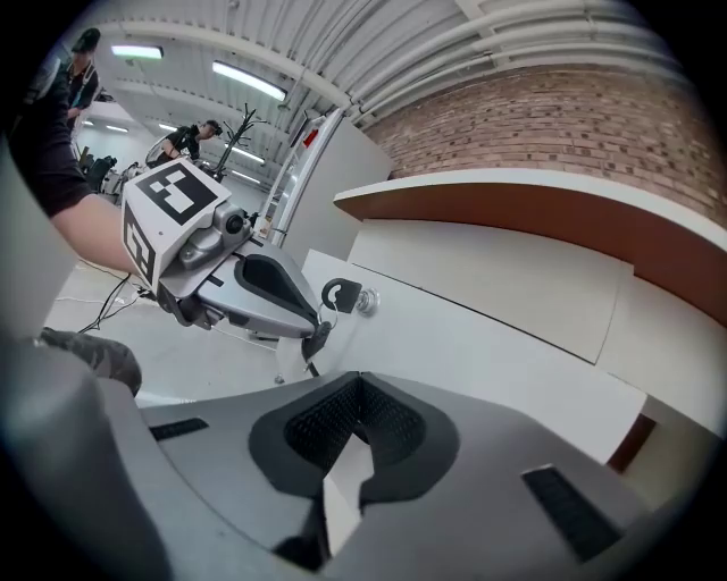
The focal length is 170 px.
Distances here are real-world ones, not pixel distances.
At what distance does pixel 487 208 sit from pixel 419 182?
6.3cm

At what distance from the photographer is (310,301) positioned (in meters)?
0.161

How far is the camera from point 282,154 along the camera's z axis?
4001 mm

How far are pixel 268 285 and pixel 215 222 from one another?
0.260 ft

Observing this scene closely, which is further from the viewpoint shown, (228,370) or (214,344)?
(214,344)

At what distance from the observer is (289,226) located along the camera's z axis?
2.980 feet

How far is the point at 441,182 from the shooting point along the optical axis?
0.120m

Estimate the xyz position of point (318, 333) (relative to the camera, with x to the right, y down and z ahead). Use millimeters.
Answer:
(-37, 39, 147)

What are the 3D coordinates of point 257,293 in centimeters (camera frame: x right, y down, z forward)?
(-8.4, 0.3, 12.8)

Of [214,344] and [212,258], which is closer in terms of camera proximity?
[212,258]

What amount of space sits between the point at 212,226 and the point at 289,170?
2.404 metres

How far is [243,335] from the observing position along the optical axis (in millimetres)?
980

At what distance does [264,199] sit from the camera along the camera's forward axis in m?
5.773

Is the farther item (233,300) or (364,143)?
(364,143)

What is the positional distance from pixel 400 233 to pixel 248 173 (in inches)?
282.22

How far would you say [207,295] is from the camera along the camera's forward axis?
0.333 ft

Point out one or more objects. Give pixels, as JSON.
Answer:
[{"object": "small black key", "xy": [340, 294]}]

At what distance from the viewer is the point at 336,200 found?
25.5 centimetres
